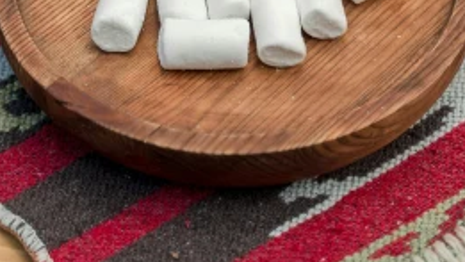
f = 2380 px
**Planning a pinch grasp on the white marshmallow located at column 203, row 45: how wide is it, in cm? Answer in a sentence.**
To fit around the white marshmallow located at column 203, row 45, the fingers should spread 2.0 cm.

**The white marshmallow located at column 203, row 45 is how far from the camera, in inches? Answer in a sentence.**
From the viewpoint of this photo, the white marshmallow located at column 203, row 45 is 40.4 in away.

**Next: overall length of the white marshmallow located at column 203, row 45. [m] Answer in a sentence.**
Based on the photo, the length of the white marshmallow located at column 203, row 45 is estimated at 0.038 m.

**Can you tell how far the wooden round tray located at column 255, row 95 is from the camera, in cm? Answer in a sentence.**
The camera is separated from the wooden round tray located at column 255, row 95 by 102.5 cm.

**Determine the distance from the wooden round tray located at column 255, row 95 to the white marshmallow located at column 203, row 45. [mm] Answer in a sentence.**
The wooden round tray located at column 255, row 95 and the white marshmallow located at column 203, row 45 are 31 mm apart.

